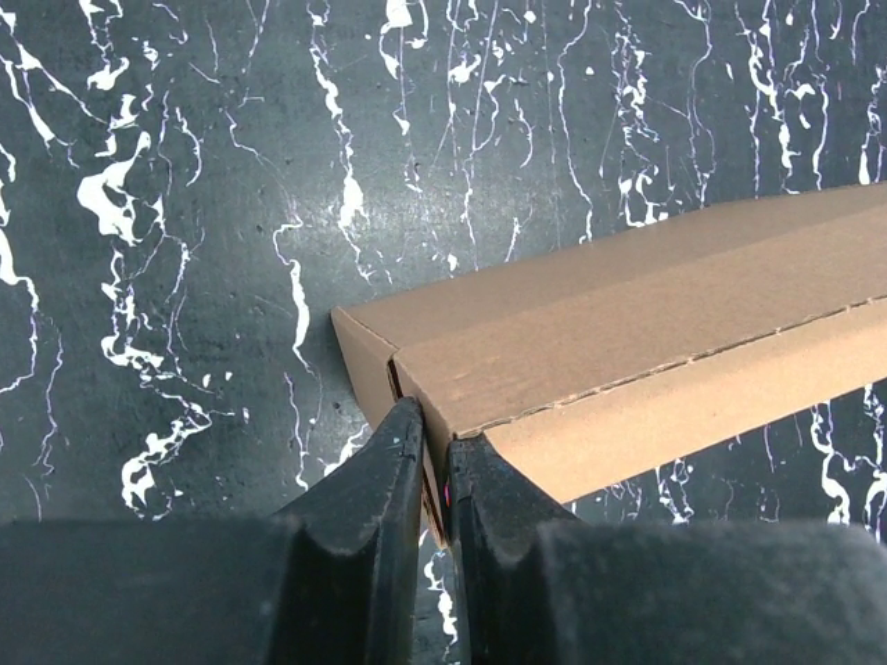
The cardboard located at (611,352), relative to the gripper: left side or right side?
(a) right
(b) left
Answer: (a)
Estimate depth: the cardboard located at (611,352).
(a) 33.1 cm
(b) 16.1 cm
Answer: (b)
